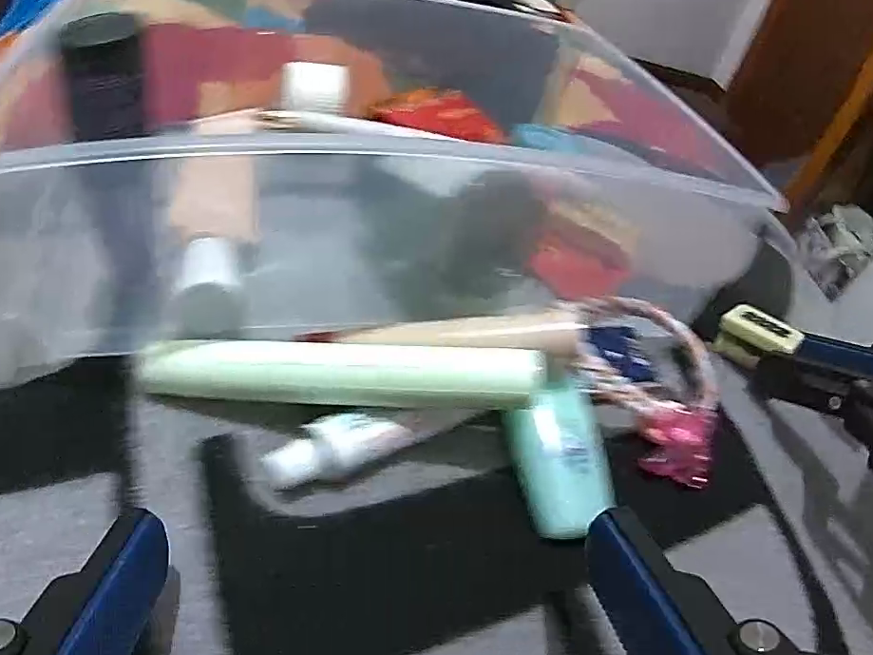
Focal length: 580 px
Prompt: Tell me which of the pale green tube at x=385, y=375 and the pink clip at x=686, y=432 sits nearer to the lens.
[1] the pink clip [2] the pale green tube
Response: [2] the pale green tube

